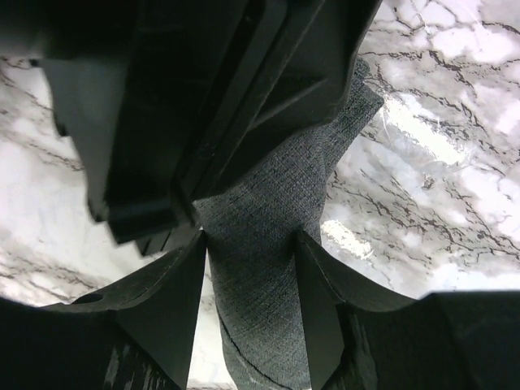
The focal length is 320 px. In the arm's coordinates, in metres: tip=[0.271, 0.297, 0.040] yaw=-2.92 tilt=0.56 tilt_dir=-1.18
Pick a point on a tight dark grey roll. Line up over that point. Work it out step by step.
Tight dark grey roll: pixel (249, 223)
Spot straight below the gripper: (249, 238)
Gap right in the image ≈ 0.002 m
Gap up in the image ≈ 0.012 m
Image right, in the arm's axes = (cos(yaw), sin(yaw)) = (cos(-2.92), sin(-2.92)) = (-0.976, -0.220)
Image up, in the arm's axes = (-sin(yaw), cos(yaw)) = (0.220, -0.976)
Move = gap right × image right + gap up × image up = 0.002 × (-0.976, -0.220) + 0.012 × (0.220, -0.976) = (0.001, -0.012) m
Target = tip + move = (0.271, 0.297) + (0.001, -0.012) = (0.272, 0.285) m
Length of the move = √(0.001² + (-0.012)²) = 0.012 m
Lined up to begin with (within 0.02 m)? 0.012 < 0.02, so yes
